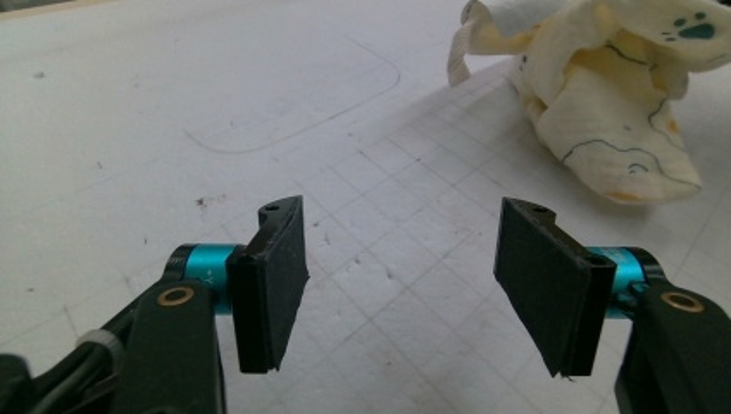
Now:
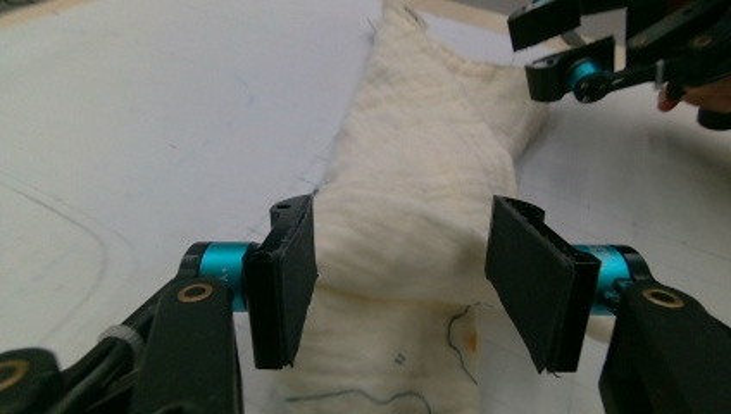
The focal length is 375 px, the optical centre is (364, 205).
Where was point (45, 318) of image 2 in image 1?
[372, 90]
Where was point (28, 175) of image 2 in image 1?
[348, 33]
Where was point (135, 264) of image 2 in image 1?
[415, 82]
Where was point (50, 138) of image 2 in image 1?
[356, 20]
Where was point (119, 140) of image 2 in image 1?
[396, 28]
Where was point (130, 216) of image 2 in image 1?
[408, 62]
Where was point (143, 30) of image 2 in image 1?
out of view
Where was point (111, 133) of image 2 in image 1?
[390, 24]
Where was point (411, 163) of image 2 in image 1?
hidden
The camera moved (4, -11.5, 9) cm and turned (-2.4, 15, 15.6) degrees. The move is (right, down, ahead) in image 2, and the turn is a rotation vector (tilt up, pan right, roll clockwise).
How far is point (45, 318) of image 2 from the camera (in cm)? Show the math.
Same point in image 1: (372, 90)
Lens distortion: small
Corrected for the turn = (372, 90) rotated by (2.4, -15, -15.6) degrees = (237, 84)
Disparity in y = 84 - 318 = -234 px
Pixels from centre = 84 - 205 = -121 px
Depth = (focal length * move down - pixels from centre * move ahead) / disparity = (375 * (-11.5) - (-121) * 9) / (-234) = (-4312.5 - (-1089)) / (-234) = -3223.5 / (-234) = 13.8 cm
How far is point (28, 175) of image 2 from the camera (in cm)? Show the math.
Same point in image 1: (348, 33)
Lens distortion: small
Corrected for the turn = (348, 33) rotated by (2.4, -15, -15.6) degrees = (193, 27)
Disparity in x = 193 - 28 = 165 px
Pixels from centre = 193 - 364 = -171 px
Depth = (focal length * move right - pixels from centre * move ahead) / disparity = (375 * 4 - (-171) * 9) / 165 = (1500 - (-1539)) / 165 = 3039 / 165 = 18.4 cm
